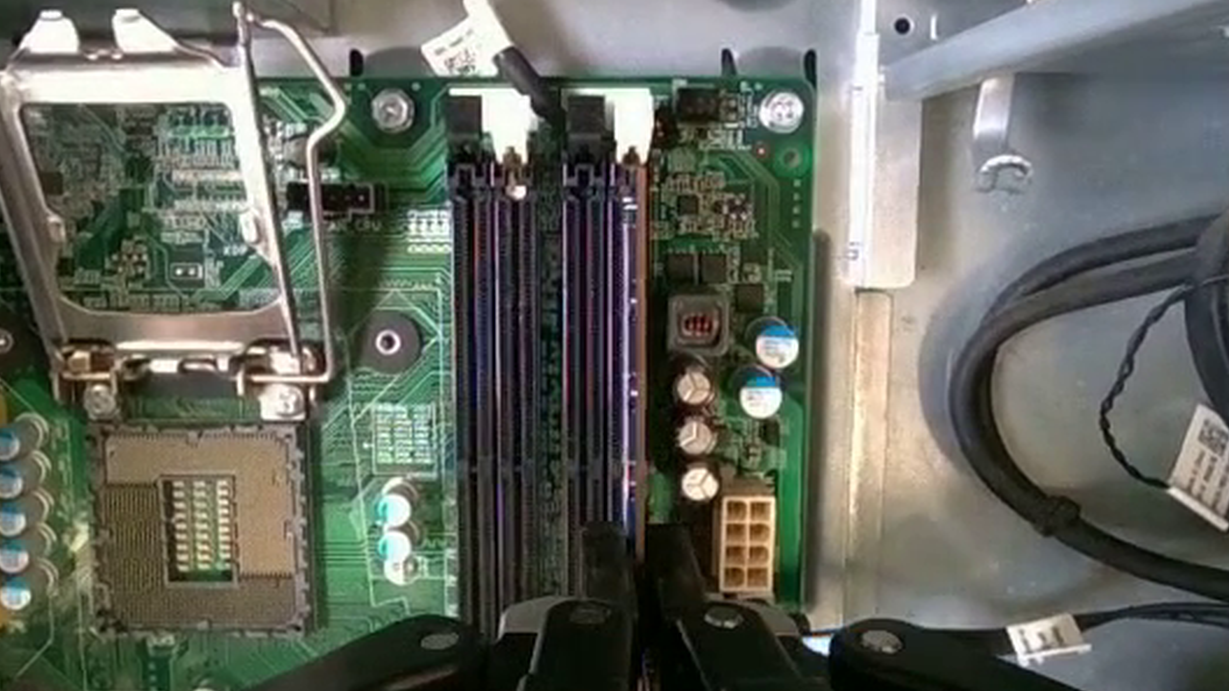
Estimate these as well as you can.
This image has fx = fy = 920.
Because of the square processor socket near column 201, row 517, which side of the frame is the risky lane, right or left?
left
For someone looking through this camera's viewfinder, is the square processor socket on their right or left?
left
